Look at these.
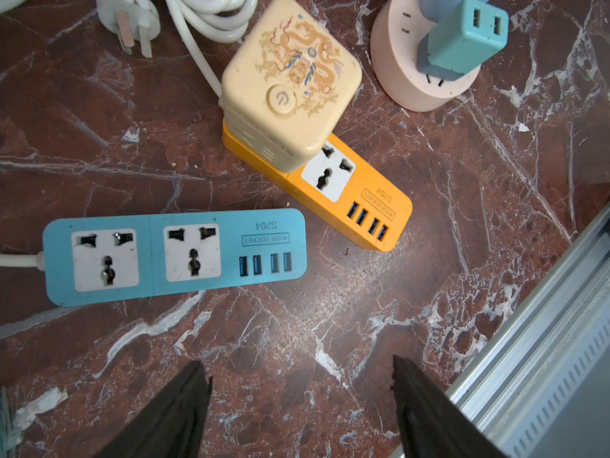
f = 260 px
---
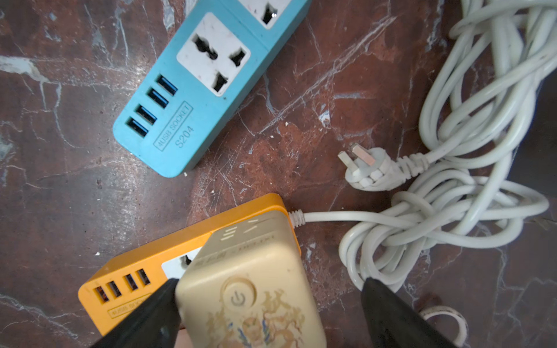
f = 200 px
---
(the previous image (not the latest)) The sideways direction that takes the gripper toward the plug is left.
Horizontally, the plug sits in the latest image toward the right.
